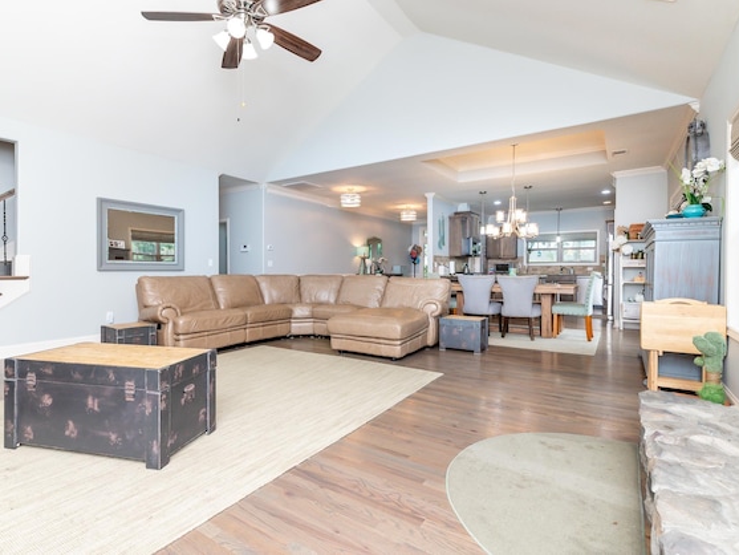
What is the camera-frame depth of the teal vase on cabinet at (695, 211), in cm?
315.8
